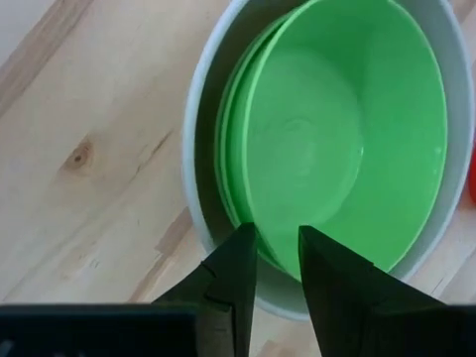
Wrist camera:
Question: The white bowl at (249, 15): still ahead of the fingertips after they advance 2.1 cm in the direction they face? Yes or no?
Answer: Yes

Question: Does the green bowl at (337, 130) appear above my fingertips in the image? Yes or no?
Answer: Yes

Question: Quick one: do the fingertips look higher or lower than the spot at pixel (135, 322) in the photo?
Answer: Higher

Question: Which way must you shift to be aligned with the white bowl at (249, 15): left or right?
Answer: left

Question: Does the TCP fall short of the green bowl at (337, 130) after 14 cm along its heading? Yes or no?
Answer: No

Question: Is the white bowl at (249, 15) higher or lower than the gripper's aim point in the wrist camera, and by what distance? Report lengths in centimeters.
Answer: 7.5 up

